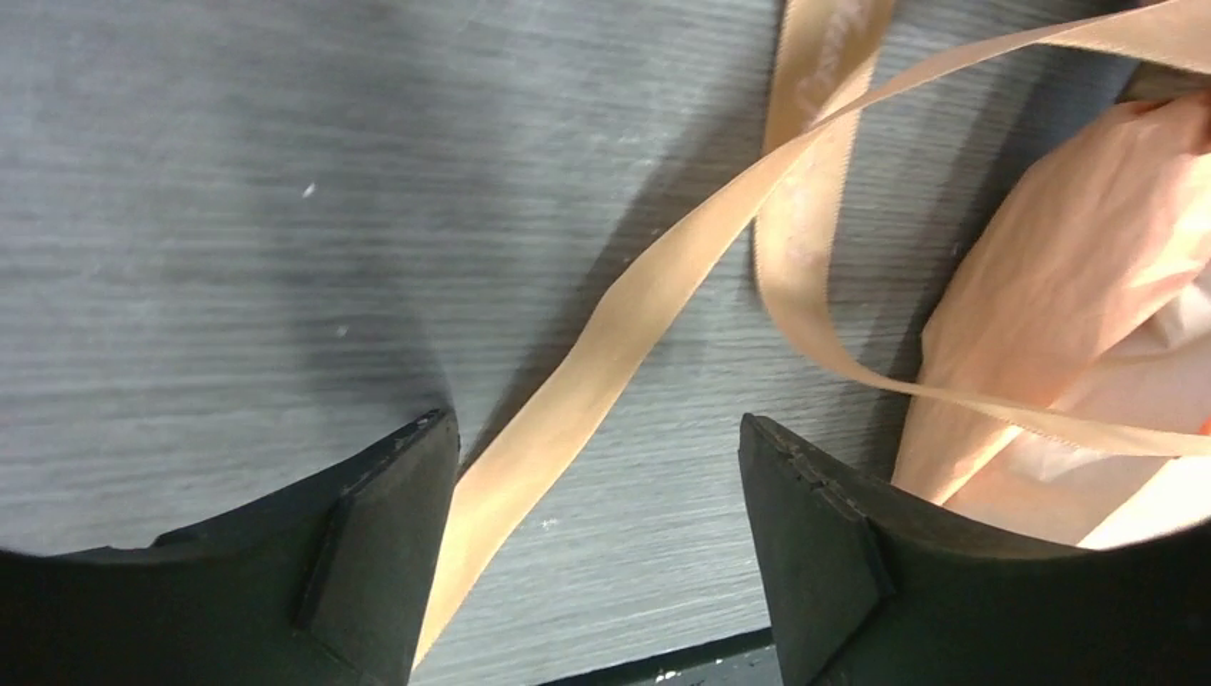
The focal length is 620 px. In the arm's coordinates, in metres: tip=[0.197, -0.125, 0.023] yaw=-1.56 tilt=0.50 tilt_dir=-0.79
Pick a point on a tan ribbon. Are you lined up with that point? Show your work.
Tan ribbon: at (789, 189)
Going straight down, the gripper lands at: (577, 397)
Offset right in the image ≈ 0.056 m
Offset up in the image ≈ 0.048 m
Image right, in the arm's axes = (cos(yaw), sin(yaw)) = (cos(-1.56), sin(-1.56)) = (0.011, -1.000)
Image up, in the arm's axes = (-sin(yaw), cos(yaw)) = (1.000, 0.011)
Move = offset right · image right + offset up · image up = 0.056 · (0.011, -1.000) + 0.048 · (1.000, 0.011) = (0.049, -0.055) m
Target = tip + move = (0.197, -0.125) + (0.049, -0.055) = (0.246, -0.180) m
Length of the move = √(0.049² + (-0.055)²) = 0.074 m
Lined up (within 0.02 m)? 0.074 ≥ 0.02, so no
